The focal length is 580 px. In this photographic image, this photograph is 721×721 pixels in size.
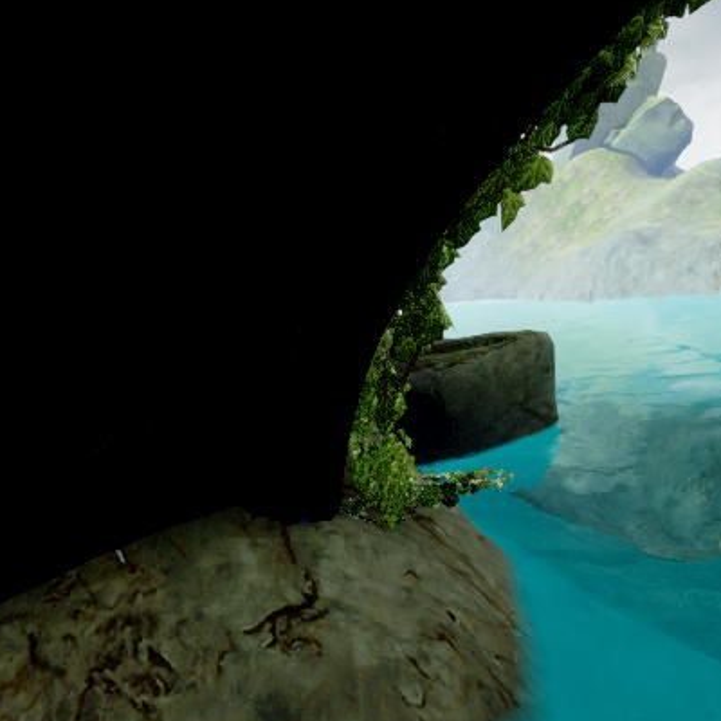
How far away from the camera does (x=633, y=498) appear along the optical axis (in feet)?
81.2

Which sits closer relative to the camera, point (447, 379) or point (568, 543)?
point (447, 379)

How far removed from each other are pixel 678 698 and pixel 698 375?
2676cm

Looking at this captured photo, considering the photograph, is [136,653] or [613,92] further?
[136,653]

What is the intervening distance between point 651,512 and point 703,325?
12.4 meters

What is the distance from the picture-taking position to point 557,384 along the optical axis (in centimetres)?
3355

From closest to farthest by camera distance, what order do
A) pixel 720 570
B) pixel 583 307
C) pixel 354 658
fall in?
pixel 354 658 → pixel 720 570 → pixel 583 307

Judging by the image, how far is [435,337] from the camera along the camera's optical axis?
333cm

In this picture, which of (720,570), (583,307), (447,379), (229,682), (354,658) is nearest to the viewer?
(229,682)

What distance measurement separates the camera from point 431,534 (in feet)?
15.4

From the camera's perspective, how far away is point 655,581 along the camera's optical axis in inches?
330

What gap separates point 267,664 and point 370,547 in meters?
1.23

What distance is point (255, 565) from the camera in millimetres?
3627

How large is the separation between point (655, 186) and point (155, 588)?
53.9 m

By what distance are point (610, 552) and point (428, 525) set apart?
6367mm

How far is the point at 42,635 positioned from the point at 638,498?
25644 millimetres

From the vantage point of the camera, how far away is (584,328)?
1464 inches

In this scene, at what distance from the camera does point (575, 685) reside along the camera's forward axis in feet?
12.9

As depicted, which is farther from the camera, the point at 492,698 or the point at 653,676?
the point at 653,676

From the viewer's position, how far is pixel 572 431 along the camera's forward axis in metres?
29.2

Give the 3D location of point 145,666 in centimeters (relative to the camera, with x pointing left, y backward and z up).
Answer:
(124, -304, -176)

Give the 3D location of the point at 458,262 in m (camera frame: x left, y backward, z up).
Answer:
(-9.77, -62.35, 9.74)

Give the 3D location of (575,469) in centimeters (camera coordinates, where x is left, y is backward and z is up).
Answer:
(-946, -2648, -501)
